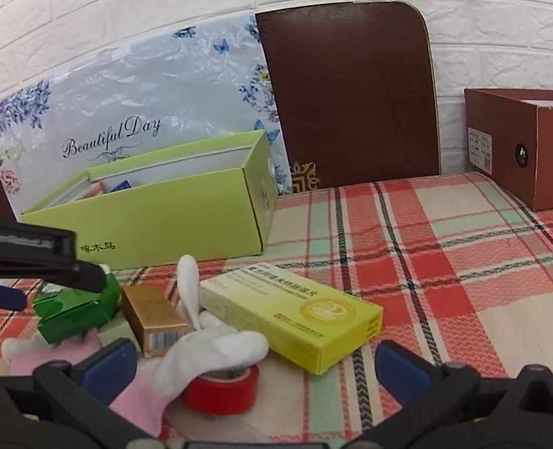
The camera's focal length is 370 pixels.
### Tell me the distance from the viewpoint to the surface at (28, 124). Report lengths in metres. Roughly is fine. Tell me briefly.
Estimated at 0.48 meters.

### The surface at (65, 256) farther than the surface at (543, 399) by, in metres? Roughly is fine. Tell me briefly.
Depth difference is 0.10 meters.

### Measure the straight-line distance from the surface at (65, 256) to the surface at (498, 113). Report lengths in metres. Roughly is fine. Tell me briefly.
~0.43 meters

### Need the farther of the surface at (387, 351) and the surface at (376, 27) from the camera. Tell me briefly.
The surface at (376, 27) is the more distant one.

